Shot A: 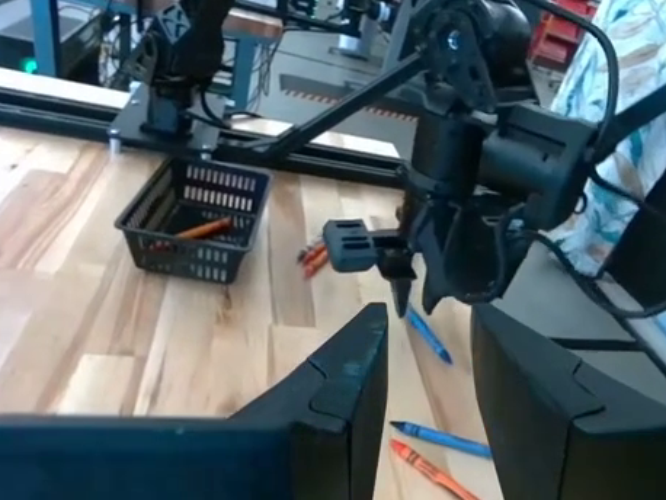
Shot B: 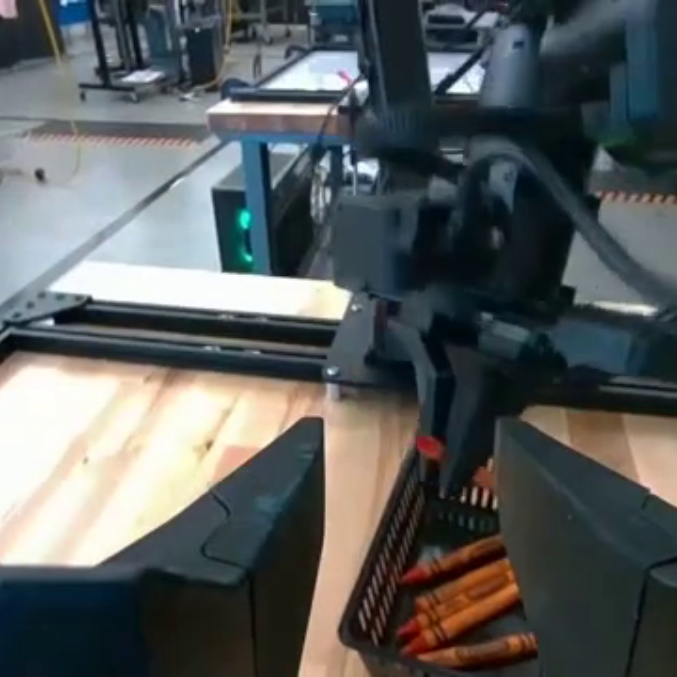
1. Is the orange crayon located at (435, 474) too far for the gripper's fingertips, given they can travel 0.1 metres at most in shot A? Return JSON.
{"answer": true}
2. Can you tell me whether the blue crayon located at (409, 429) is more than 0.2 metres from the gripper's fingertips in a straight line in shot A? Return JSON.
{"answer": true}
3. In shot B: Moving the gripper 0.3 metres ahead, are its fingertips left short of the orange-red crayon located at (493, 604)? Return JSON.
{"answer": false}
